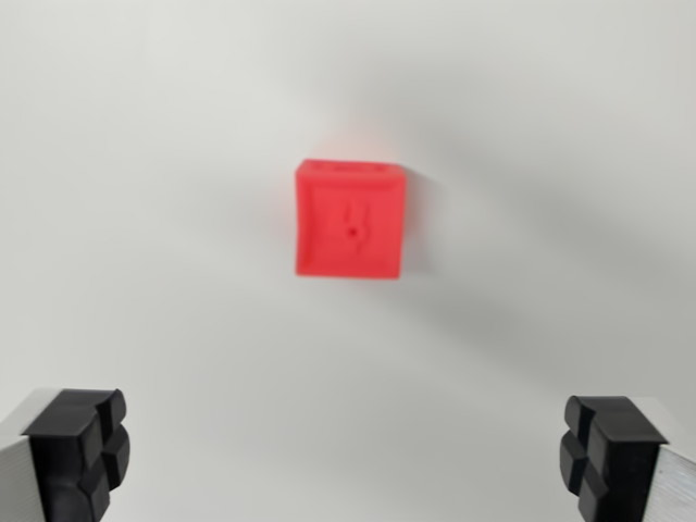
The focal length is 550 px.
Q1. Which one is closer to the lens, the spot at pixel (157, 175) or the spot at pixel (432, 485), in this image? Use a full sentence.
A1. In the depth comparison of the spot at pixel (157, 175) and the spot at pixel (432, 485), the closer one is the spot at pixel (157, 175).

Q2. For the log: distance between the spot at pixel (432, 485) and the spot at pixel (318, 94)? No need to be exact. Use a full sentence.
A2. Going straight from the spot at pixel (432, 485) to the spot at pixel (318, 94) covers 26 cm.

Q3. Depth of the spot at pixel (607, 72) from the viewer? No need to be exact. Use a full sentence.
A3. The spot at pixel (607, 72) has a depth from the camera of 30 cm.

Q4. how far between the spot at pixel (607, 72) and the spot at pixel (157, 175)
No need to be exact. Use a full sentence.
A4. Measured point to point, the spot at pixel (607, 72) and the spot at pixel (157, 175) are 25 cm apart.

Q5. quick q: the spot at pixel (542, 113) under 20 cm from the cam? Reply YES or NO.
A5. NO.

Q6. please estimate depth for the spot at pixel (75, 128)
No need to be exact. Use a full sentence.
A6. The spot at pixel (75, 128) lies at roughly 30 cm from the camera.

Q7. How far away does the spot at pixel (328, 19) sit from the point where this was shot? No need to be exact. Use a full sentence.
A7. The camera is separated from the spot at pixel (328, 19) by 29 cm.

